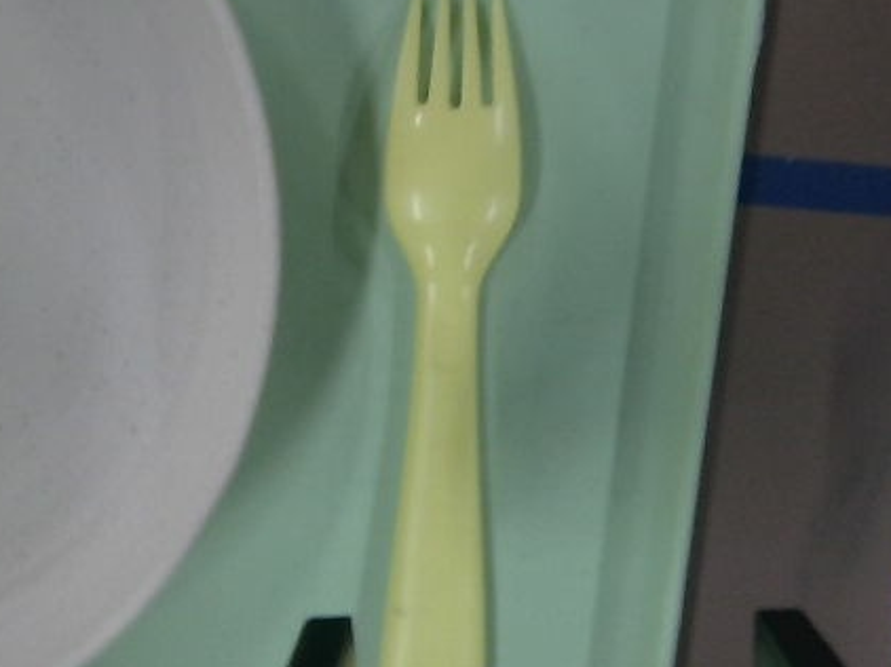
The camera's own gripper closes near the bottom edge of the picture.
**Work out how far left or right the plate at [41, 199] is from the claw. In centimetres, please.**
9.6 to the left

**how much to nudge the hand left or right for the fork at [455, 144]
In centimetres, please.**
1.7 to the left

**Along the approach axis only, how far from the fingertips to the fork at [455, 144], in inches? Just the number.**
1.3

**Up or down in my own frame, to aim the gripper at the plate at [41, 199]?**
up

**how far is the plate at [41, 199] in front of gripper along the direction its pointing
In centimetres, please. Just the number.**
3.4

